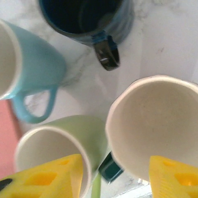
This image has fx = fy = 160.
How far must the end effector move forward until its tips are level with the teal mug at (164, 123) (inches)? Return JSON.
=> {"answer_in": 5}
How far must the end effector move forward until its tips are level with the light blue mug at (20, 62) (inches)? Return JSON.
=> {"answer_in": 3}
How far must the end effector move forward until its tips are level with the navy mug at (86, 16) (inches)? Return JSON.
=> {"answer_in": 7}
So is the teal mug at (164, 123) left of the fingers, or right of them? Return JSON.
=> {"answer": "right"}
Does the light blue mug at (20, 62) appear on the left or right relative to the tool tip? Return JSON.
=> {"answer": "left"}
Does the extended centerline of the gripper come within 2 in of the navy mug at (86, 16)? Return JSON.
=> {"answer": false}
